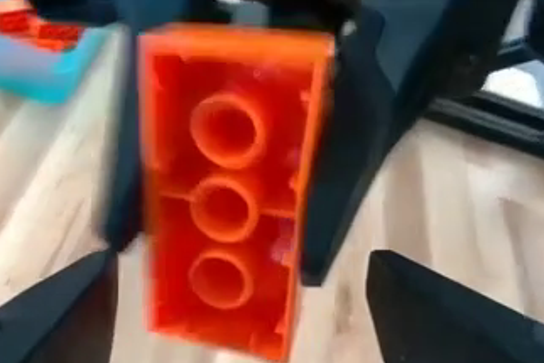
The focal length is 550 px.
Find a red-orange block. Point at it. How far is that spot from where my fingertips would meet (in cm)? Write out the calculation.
Where the fingertips would meet: at (254, 277), depth ≈ 11.0 cm
Red-orange block: at (230, 78), depth ≈ 10.0 cm
Ahead = object depth - fingertip depth = 10.0 - 11.0 = -1.0 cm
Right of the fingertips ≈ -0.5 cm
Down from the fingertips ≈ -3.8 cm
Straight-line distance = sqrt(ahead^2 + right^2 + down^2) = sqrt((-1.0)^2 + (-0.5)^2 + (-3.8)^2) = 4.0 cm
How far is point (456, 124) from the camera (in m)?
0.63
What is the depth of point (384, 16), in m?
0.10
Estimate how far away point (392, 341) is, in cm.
9.6
